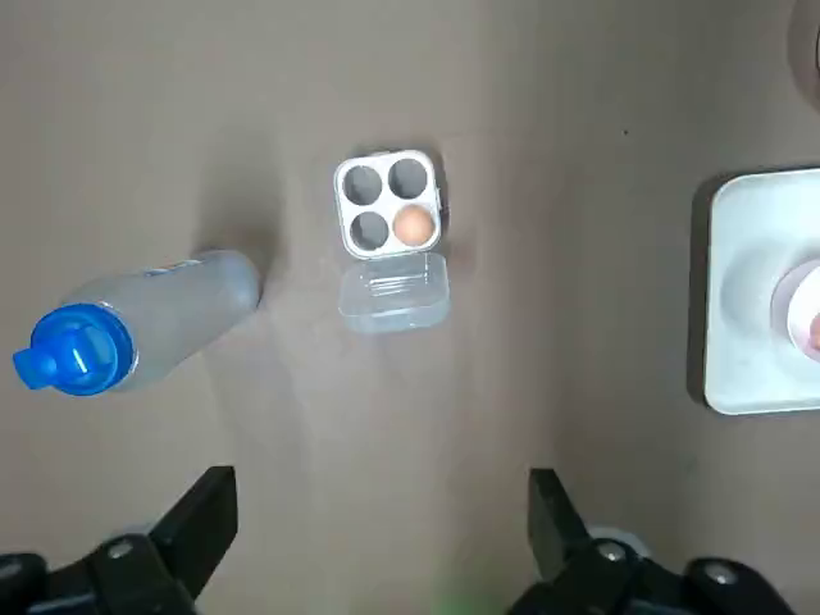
the egg box at (x=397, y=291) width (real) = 0.100 m
the bottle at (x=123, y=329) width (real) = 0.083 m
